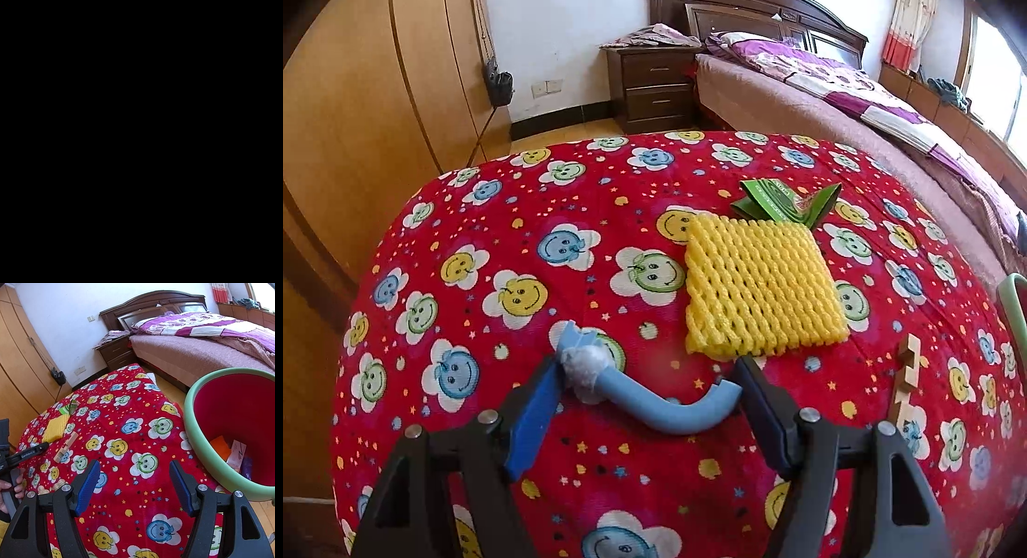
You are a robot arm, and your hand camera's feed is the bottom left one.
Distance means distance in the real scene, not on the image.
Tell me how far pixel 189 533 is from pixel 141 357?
1605 millimetres

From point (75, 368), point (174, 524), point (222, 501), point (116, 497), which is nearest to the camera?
point (222, 501)

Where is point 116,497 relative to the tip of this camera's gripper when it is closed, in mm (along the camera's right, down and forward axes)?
(-26, 50, 13)

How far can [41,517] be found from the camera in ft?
0.156

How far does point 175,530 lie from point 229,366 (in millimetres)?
634

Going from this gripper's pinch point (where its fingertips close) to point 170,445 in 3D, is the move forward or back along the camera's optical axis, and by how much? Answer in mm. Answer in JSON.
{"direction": "forward", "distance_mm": 36}

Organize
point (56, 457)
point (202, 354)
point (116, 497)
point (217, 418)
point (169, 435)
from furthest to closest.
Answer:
1. point (202, 354)
2. point (217, 418)
3. point (56, 457)
4. point (169, 435)
5. point (116, 497)

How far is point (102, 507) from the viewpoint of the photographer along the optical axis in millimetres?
136

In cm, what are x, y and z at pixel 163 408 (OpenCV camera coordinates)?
(4.2, -2.0, 21.1)

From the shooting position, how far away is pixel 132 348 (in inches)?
60.06

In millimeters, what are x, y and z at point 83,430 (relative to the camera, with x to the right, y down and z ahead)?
(-114, 20, 259)

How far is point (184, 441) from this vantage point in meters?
0.157

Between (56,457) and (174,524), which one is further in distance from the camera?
(56,457)

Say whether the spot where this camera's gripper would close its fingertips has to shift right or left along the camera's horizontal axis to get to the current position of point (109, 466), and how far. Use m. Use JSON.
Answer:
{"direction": "left", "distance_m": 0.040}

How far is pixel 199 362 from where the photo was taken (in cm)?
63.0

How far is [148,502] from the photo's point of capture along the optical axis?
0.404 feet

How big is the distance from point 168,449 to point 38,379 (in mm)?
1288

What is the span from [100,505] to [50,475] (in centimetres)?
14.3

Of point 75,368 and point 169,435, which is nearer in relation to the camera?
point 169,435

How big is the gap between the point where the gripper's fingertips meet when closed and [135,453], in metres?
0.049

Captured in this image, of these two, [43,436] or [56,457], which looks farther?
[43,436]

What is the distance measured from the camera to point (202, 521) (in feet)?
0.144

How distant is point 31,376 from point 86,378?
1091 mm

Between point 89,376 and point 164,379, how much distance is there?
1.204 meters

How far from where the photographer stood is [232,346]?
51.3cm

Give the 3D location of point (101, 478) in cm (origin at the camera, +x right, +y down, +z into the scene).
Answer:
(-5.0, 8.1, 16.6)

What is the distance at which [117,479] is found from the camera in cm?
15.7
